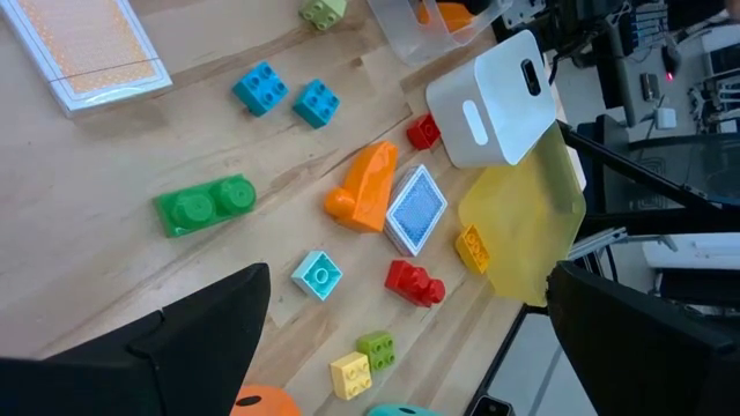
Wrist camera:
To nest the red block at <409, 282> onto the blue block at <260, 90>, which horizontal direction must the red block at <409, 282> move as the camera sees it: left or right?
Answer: Left.
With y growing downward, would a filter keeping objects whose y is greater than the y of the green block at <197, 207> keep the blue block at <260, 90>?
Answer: No.
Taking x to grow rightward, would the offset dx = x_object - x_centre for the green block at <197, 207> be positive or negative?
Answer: Negative.
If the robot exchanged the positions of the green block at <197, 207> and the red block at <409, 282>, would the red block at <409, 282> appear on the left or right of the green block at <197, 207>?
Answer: Left.
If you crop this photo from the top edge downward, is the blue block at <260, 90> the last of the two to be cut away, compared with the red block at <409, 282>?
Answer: No.
